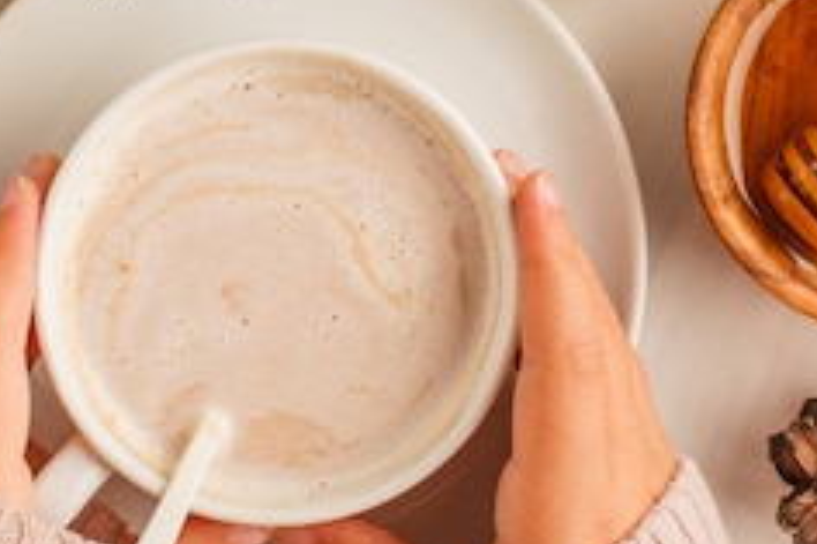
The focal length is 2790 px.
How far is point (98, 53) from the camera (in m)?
0.575
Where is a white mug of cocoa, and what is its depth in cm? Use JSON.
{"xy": [275, 285], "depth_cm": 55.3}
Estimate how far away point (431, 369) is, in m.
0.552
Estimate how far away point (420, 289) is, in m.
0.553
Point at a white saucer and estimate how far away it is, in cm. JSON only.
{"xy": [334, 8], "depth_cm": 57.6}
